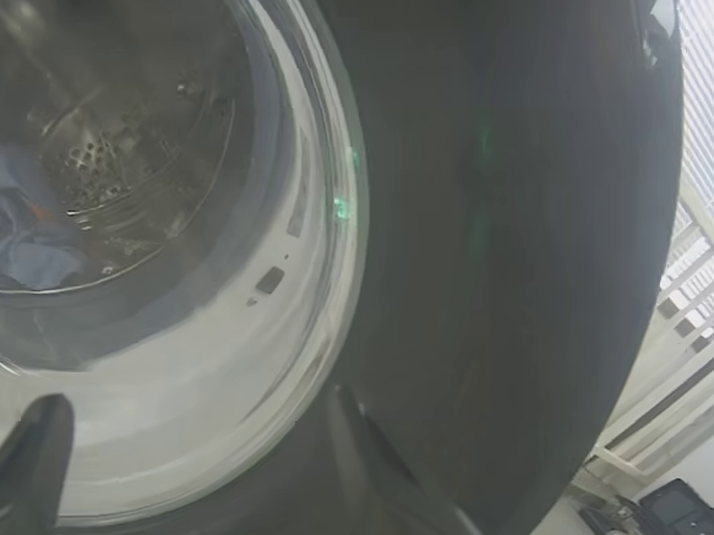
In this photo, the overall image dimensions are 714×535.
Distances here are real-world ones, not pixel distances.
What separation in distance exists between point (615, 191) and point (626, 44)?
4.3cm

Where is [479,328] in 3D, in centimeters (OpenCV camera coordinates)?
(4.3, 2.3, 23.2)

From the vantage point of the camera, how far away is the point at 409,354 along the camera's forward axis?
0.785 feet

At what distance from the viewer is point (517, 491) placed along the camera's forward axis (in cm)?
23.8

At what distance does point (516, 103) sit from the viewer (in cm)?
21.3

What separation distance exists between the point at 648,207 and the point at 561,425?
0.263ft

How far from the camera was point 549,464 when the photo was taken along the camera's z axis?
23.6 cm

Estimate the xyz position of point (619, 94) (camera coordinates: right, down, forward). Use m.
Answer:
(0.078, -0.052, 0.210)

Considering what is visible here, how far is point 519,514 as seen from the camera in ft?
0.783

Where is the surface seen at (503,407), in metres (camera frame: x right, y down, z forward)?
(0.053, 0.052, 0.234)

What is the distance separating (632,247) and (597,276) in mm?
13

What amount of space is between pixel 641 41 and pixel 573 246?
0.063 metres

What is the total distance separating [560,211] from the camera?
0.220 meters

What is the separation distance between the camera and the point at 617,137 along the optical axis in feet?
0.697

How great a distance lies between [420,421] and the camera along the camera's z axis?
0.783 ft

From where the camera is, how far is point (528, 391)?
0.232 meters
